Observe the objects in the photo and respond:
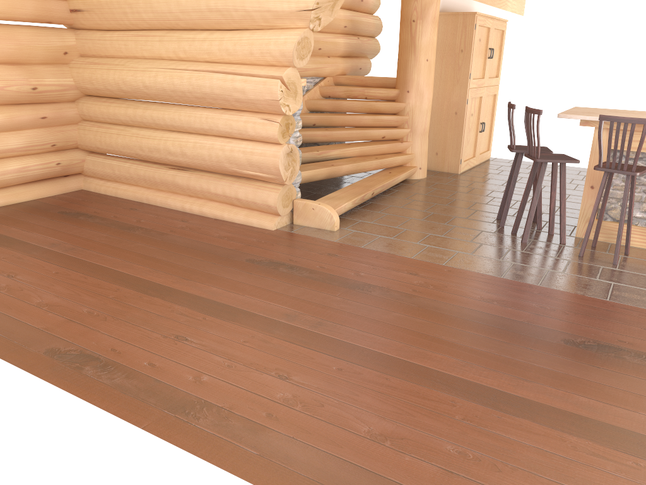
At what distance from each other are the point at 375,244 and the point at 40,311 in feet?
9.78

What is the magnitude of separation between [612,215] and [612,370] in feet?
9.32

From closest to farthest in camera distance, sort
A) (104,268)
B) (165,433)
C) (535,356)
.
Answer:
(165,433) → (535,356) → (104,268)

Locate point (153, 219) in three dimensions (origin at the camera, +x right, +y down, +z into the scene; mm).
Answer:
(-1842, -250, 6085)

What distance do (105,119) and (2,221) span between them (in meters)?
1.75

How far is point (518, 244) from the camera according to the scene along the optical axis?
5.63 metres

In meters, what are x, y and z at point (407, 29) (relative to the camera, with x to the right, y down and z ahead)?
(1.19, -3.00, 7.91)

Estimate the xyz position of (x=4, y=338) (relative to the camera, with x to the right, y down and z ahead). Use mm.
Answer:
(-2004, 606, 3523)

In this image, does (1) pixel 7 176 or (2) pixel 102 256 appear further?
(1) pixel 7 176

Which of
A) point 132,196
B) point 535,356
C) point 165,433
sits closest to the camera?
point 165,433

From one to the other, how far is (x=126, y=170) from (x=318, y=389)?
4.77 m

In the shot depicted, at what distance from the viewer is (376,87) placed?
27.9 feet

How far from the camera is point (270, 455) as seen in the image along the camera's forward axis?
257 centimetres

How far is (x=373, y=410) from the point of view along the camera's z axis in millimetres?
2919

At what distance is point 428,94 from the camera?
26.9ft

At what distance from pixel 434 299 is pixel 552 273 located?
50.9 inches

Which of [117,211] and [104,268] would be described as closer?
[104,268]

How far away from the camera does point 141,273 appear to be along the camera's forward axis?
4.62m

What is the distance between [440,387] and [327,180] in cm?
536

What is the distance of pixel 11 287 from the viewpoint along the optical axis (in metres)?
4.28

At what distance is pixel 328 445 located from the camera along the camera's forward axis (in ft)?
8.69

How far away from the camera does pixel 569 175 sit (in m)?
9.07

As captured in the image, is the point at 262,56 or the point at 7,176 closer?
the point at 262,56
